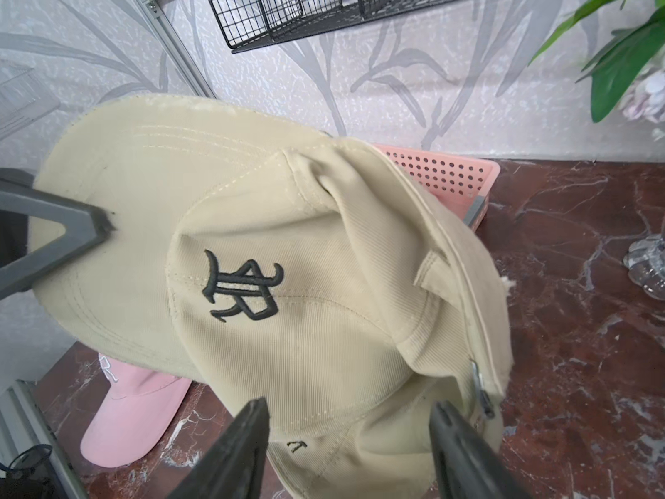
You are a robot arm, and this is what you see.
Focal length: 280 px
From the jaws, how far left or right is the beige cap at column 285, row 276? Left by 3.4 centimetres
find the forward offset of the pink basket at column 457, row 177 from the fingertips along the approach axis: 38.5 centimetres
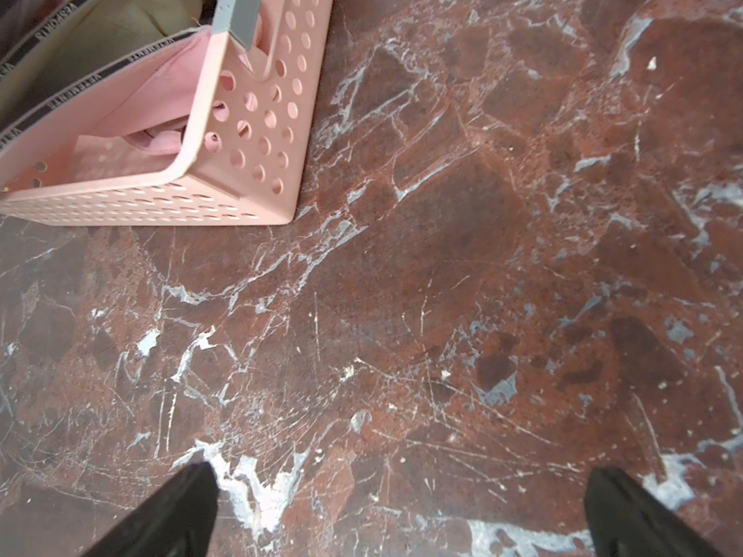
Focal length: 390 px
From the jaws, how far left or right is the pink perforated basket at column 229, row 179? Left by 8.0 centimetres
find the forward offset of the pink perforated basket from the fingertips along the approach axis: 11.7 centimetres
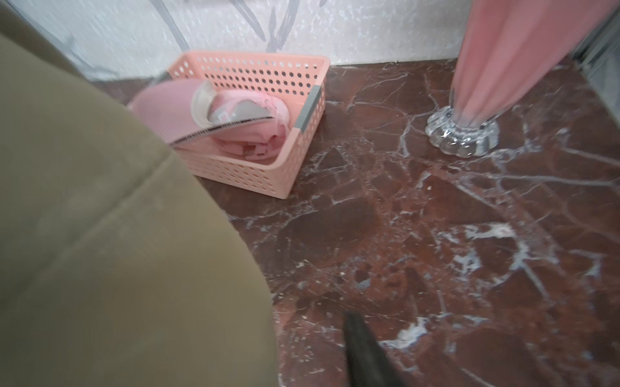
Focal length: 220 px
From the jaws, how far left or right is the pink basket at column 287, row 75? Left by 3.1 centimetres
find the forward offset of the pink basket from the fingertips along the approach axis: 36.5 centimetres
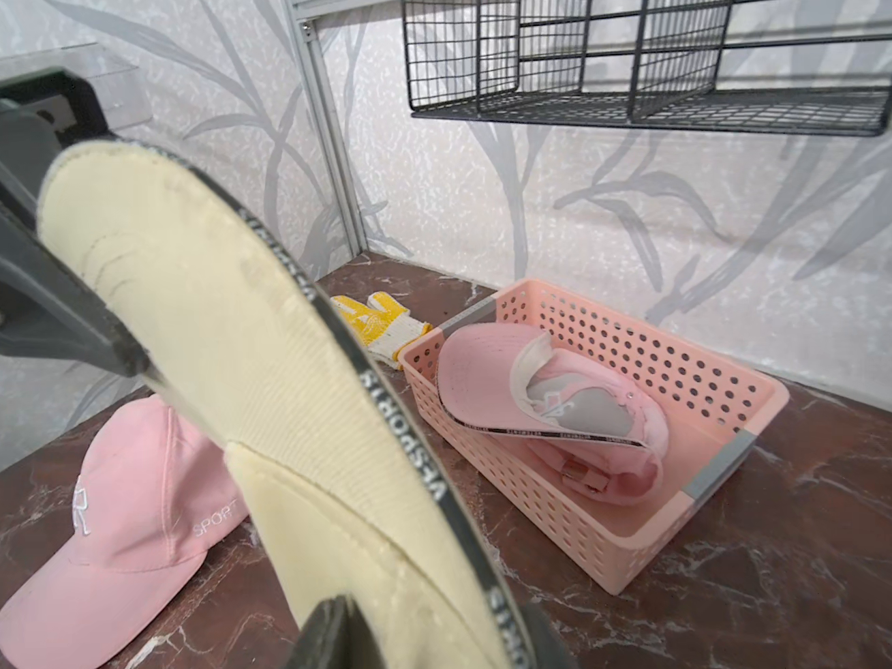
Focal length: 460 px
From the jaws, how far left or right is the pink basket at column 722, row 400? Right by 27.2 centimetres
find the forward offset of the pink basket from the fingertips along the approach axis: 30.2 centimetres
